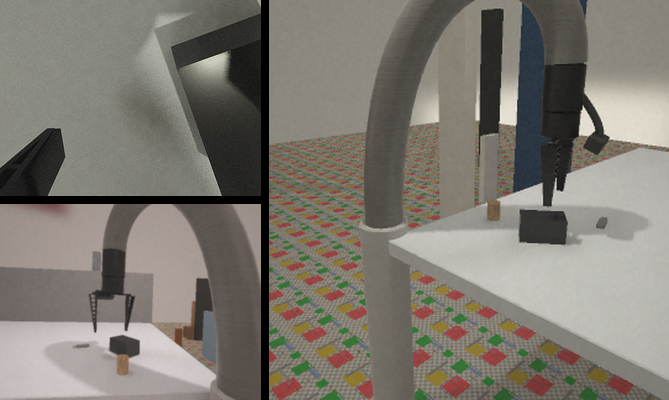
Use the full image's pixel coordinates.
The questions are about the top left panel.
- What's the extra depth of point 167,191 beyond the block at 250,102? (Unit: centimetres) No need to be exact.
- 8 cm
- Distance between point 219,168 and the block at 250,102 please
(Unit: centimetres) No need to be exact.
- 4 cm
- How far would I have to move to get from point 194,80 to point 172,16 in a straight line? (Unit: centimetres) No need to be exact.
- 5 cm
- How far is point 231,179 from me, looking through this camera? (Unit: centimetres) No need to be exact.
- 14 cm
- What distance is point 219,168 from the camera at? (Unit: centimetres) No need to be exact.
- 14 cm
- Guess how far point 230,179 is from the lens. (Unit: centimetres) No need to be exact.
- 14 cm
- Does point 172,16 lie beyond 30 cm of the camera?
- no
